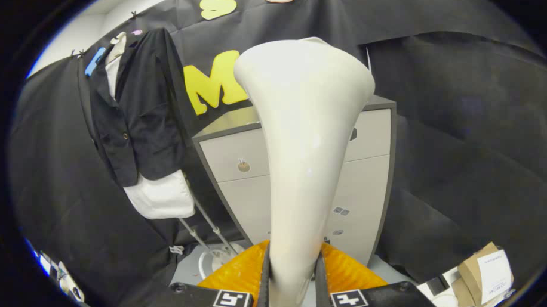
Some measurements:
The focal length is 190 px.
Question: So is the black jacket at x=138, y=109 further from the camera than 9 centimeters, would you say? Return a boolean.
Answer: true

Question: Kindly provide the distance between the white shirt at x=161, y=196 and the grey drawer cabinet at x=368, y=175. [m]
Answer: approx. 0.165 meters

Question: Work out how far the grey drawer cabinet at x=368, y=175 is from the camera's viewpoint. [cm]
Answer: approx. 11.9 centimeters

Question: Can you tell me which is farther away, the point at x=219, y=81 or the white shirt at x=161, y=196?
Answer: the point at x=219, y=81

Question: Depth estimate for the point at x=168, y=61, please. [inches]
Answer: approx. 5.2 inches

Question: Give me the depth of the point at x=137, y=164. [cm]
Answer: approx. 13.2 centimeters

